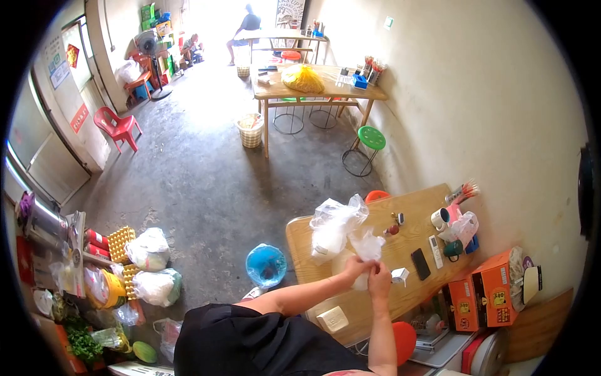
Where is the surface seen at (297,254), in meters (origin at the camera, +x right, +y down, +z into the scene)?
(-0.002, 0.261, 0.760)

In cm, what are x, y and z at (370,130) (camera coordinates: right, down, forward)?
(65.7, -54.5, 160.3)

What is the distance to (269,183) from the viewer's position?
1697 mm

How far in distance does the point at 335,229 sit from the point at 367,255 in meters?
0.148

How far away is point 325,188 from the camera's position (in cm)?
175.5

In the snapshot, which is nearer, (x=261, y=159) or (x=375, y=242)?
(x=375, y=242)

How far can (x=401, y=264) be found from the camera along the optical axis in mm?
773

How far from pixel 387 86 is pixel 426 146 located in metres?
0.676

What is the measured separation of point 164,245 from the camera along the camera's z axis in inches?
45.99

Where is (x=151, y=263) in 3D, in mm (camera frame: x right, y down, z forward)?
(-1074, 525, 1029)

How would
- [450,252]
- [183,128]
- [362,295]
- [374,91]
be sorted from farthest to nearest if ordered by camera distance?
1. [183,128]
2. [374,91]
3. [450,252]
4. [362,295]

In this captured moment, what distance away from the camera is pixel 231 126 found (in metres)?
1.903

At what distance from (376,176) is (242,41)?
8.583ft

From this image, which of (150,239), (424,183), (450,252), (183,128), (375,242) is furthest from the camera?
(183,128)

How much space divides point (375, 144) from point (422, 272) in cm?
116.6

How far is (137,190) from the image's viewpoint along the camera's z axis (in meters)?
1.407

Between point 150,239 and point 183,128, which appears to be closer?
point 150,239

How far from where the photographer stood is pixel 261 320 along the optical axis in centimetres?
22.7

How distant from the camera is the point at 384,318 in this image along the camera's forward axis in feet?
1.317

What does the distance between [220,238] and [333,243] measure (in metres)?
1.049

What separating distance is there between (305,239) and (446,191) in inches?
40.13

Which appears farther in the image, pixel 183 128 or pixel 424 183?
pixel 183 128

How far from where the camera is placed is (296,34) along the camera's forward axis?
205.4 centimetres
